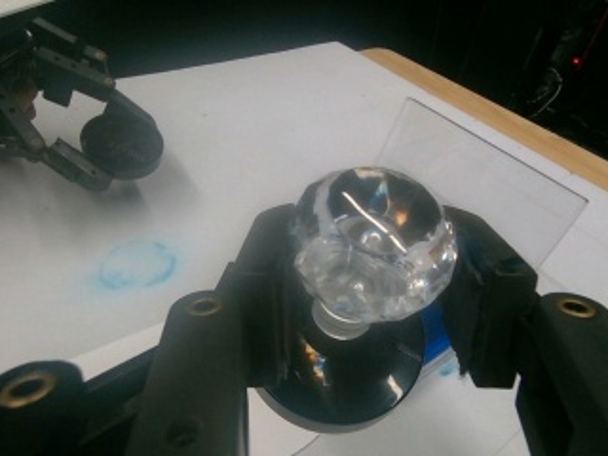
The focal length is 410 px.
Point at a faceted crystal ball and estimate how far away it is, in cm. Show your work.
Position in the image: (373, 234)
Opposite edges: (297, 253), (452, 235)
Span in pixels = √((452 − 297)² + (253 − 235)²) = 156 px
Real span ≈ 3.2 cm
Distance from the camera = focal length × real span / span in pixels = 410 × 3.2 / 156 = 8.4 cm
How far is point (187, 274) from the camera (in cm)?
27.5
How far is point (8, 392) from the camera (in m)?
0.055
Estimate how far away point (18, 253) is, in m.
0.276
